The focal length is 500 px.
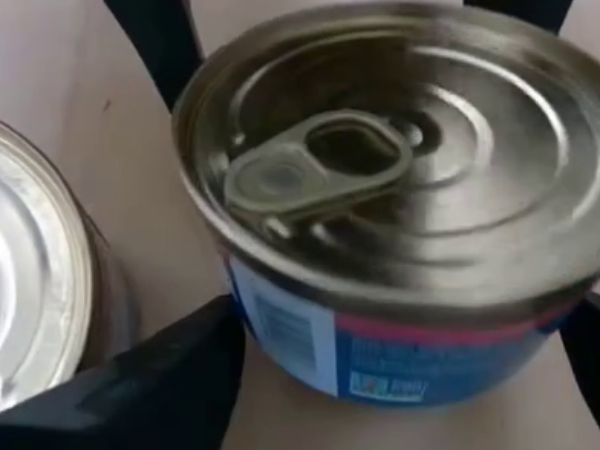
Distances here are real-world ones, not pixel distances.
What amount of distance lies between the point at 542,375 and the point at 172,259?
0.108 m

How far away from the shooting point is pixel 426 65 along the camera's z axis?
0.094 meters

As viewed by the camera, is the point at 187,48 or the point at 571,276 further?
the point at 187,48

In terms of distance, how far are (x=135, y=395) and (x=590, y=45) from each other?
0.200 metres

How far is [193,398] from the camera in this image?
82 mm

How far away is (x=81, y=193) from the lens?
148 mm

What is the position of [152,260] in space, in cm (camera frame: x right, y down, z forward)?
(-4.0, 1.0, 14.1)

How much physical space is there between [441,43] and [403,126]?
0.022 meters

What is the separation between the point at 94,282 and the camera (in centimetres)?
9.7

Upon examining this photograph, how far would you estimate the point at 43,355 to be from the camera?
0.091 metres

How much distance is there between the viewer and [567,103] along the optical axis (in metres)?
0.086

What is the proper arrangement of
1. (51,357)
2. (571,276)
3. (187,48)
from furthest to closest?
1. (187,48)
2. (51,357)
3. (571,276)

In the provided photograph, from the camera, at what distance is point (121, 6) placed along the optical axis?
0.117 meters

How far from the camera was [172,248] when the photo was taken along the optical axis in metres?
0.142

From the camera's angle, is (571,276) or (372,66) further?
(372,66)

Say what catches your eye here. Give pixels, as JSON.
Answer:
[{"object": "tin can", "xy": [264, 328]}]

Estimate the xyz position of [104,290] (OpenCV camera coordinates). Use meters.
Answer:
(-0.039, 0.013, 0.104)

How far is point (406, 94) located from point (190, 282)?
79 mm
